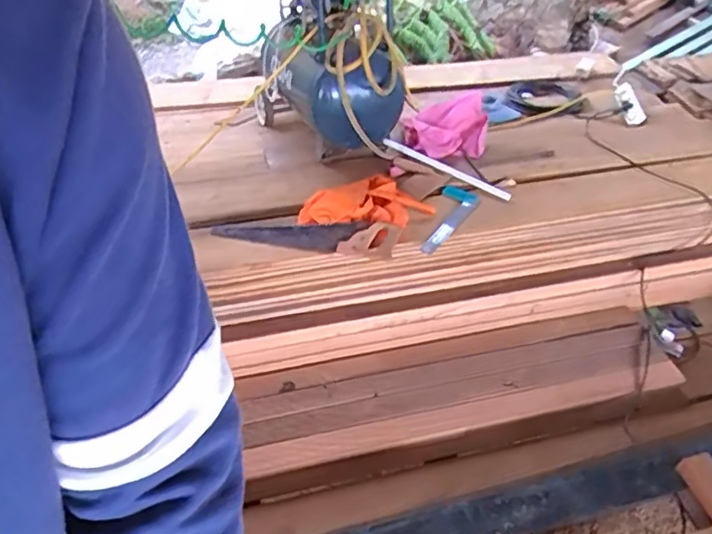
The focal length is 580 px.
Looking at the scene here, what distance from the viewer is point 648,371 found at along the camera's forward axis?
1.637 meters

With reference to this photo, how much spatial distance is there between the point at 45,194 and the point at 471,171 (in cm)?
173.1

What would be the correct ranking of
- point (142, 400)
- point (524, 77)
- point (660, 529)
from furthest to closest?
point (524, 77) → point (660, 529) → point (142, 400)

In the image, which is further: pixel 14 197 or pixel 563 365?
pixel 563 365

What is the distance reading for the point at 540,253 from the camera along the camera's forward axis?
5.599 ft

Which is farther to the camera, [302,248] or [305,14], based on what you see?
[305,14]

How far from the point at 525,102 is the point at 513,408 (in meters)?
1.254

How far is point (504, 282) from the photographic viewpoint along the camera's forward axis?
1711mm

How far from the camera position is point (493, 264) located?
1.682 meters

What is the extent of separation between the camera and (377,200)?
163.9 cm

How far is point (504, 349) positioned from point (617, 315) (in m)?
0.360

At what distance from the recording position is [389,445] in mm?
1522

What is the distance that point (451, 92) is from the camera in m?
2.401

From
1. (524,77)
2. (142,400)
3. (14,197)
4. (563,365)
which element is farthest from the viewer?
(524,77)

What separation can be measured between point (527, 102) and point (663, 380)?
46.15 inches

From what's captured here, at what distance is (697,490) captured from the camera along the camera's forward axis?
1.301 meters

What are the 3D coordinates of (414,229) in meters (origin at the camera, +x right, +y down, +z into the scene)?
(0.165, -0.104, 1.643)

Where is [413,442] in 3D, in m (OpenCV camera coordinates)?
(0.149, 0.458, 1.524)

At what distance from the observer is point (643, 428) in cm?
153.6

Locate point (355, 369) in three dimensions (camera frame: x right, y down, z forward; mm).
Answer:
(-1, 283, 1607)

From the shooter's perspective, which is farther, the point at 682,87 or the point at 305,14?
the point at 682,87

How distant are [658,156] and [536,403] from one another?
90.5 centimetres

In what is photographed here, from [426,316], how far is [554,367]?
16.27 inches
